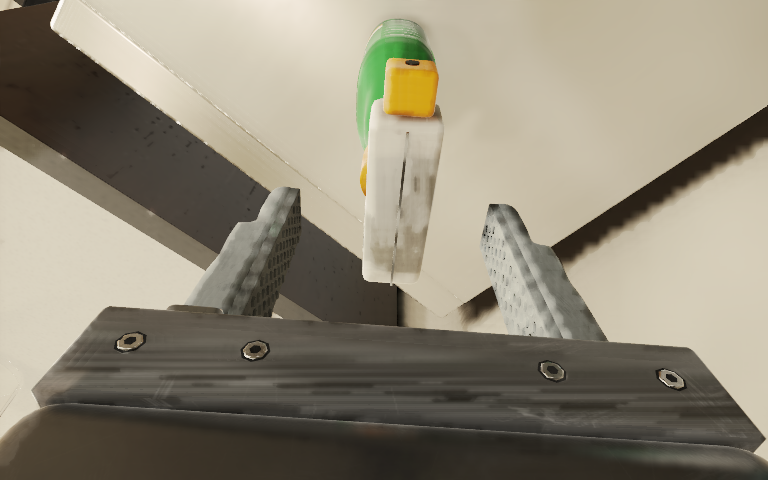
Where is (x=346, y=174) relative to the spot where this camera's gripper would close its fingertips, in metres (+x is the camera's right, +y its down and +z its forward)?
(-0.038, -0.052, 0.225)

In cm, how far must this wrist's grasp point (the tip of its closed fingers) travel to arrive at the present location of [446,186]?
24.0

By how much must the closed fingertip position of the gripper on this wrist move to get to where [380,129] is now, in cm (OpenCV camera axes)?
(-0.5, -2.6, -3.5)

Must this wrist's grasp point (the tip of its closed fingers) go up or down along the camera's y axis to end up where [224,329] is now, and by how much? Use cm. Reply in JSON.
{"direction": "down", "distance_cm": 2.4}

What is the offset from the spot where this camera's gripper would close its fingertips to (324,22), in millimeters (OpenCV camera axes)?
(-48, -155, 151)

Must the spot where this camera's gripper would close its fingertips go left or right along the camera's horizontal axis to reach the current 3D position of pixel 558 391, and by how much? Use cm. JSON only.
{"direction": "right", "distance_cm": 2.5}

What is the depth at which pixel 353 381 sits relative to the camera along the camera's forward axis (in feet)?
0.217

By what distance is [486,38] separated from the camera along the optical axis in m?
0.318

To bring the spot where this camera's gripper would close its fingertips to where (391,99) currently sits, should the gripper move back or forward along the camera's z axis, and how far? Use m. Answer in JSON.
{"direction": "back", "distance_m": 0.037}

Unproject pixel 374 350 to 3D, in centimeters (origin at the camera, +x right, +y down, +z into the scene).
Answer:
(-0.2, 1.9, 7.2)

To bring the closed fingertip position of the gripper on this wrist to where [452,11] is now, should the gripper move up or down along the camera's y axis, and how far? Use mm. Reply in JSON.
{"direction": "up", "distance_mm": 160}

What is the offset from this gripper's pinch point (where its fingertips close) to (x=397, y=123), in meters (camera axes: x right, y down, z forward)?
(0.001, -0.027, -0.035)

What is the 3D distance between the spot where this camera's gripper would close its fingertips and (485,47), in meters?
0.224

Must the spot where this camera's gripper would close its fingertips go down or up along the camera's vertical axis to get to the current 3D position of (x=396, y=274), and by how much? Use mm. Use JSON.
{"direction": "down", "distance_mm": 22}

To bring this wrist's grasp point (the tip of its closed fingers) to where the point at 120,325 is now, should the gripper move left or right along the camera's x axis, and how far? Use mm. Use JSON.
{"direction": "left", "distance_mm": 49}

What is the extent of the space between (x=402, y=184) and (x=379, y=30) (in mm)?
184

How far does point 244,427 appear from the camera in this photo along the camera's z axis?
5.8 centimetres

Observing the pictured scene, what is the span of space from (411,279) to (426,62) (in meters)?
0.082

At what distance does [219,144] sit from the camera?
1.226 ft
